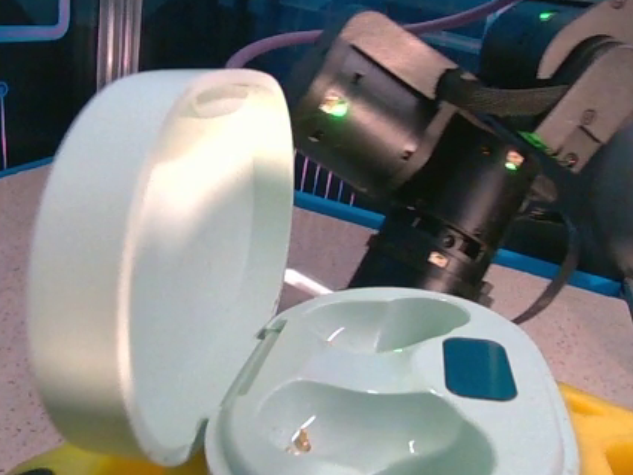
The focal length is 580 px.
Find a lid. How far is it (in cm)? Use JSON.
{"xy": [158, 262], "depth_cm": 6.3}
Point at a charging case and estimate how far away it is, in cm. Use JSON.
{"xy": [371, 423], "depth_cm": 6.3}
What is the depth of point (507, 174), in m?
0.27
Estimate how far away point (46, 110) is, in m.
0.73
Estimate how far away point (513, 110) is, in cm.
24.1
